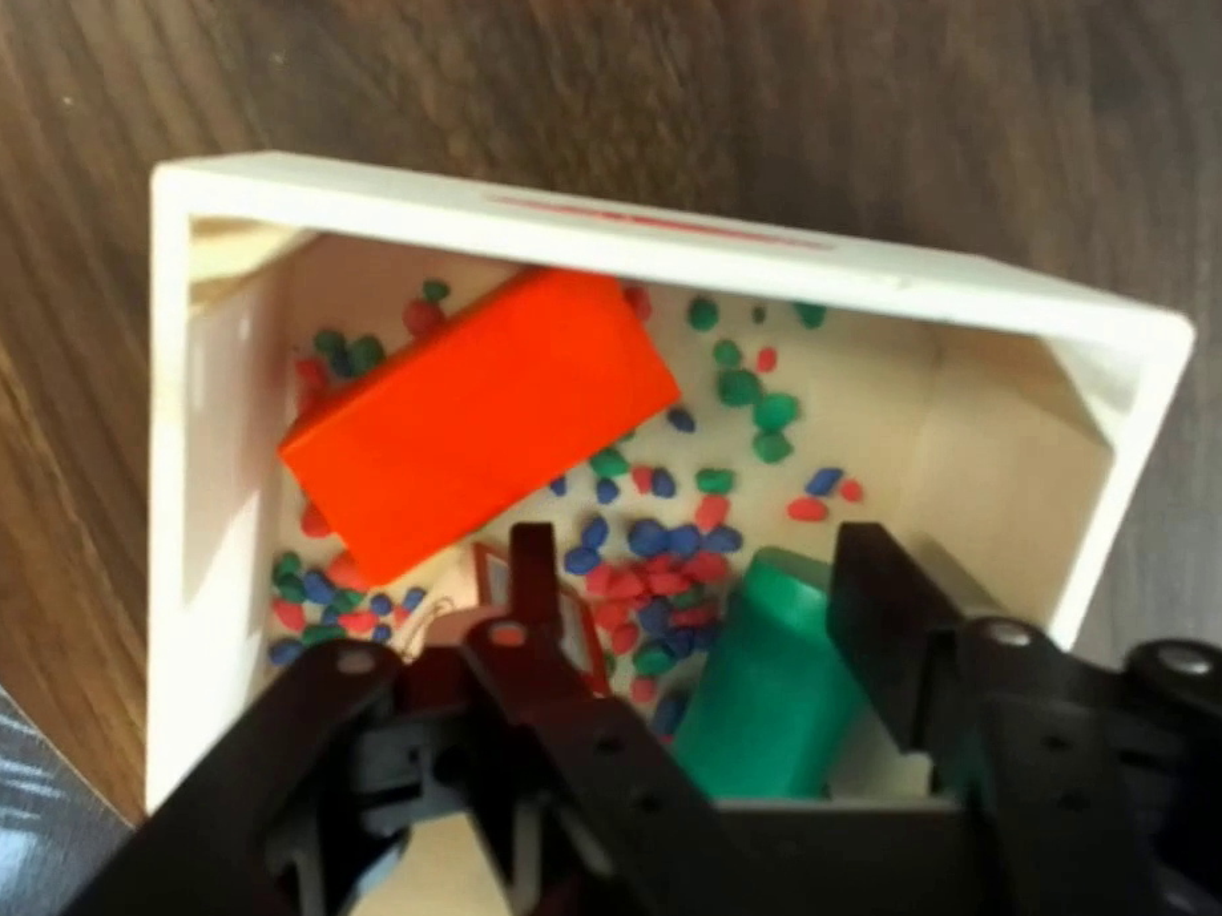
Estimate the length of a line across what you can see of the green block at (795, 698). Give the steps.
Actual size ≈ 2.9 cm
Edge pixels: (706, 660), (854, 724)
Apparent size = √((854 − 706)² + (724 − 660)²) = 161 px
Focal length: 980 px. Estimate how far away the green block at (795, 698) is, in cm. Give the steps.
Depth = focal length × actual size / apparent size = 980 × 2.9 / 161 = 17.7 cm
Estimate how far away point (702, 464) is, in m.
0.192
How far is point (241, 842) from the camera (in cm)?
8.8
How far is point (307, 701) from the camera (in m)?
0.109
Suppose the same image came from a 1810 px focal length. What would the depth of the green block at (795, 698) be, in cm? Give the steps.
Depth = focal length × actual size / apparent size = 1810 × 2.9 / 161 = 32.6 cm
